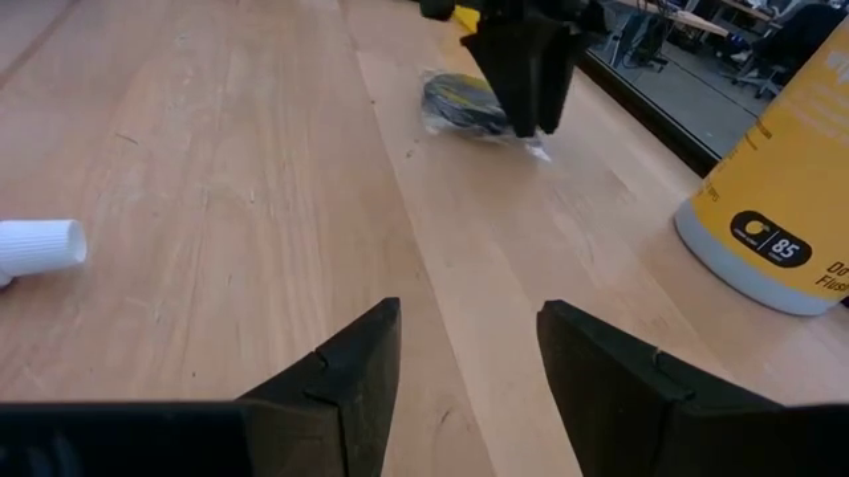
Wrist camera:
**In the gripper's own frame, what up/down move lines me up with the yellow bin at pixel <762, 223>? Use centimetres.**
Down: 2 centimetres

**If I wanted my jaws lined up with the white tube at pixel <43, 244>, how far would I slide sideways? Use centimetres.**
Left: 13 centimetres

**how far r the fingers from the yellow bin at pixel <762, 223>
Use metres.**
0.23 metres

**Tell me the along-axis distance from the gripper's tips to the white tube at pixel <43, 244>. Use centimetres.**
3 centimetres

